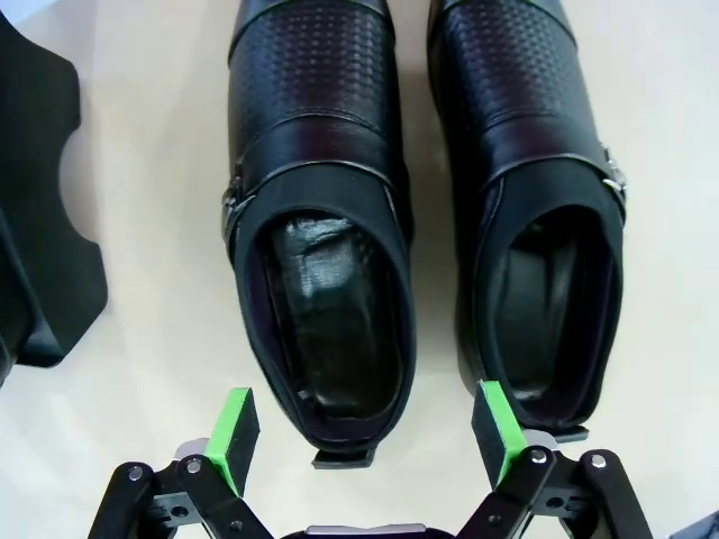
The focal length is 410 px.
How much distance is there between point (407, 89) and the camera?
0.685ft

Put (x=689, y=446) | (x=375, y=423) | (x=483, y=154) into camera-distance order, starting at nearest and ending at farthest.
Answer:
(x=483, y=154)
(x=375, y=423)
(x=689, y=446)

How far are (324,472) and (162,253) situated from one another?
19.1 cm

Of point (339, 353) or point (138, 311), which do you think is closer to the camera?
point (339, 353)

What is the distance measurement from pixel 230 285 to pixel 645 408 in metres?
0.328

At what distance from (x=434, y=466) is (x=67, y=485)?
36.0 centimetres

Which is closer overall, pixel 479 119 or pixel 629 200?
pixel 479 119

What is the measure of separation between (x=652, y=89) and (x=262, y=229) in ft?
0.851

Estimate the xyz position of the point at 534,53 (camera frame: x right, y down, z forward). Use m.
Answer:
(0.078, -0.098, 0.149)

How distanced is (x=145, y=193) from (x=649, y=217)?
32.6 centimetres

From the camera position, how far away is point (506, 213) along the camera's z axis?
0.442 ft

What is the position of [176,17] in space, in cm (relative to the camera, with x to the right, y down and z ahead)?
(-10.9, -15.6, 19.3)

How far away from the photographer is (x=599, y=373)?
15.8 centimetres

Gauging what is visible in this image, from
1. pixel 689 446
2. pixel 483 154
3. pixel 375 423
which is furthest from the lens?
pixel 689 446

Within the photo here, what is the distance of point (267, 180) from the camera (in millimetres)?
139

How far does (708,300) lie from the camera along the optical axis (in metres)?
0.237

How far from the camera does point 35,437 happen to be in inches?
11.14

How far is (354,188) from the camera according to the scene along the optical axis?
13.4 cm

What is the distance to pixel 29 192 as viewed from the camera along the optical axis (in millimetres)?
168

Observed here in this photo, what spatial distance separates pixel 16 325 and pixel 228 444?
6.46 inches

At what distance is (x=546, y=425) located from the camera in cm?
15.9

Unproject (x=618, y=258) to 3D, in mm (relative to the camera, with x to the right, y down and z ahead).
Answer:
(107, -7, 144)

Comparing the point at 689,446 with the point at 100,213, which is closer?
the point at 100,213
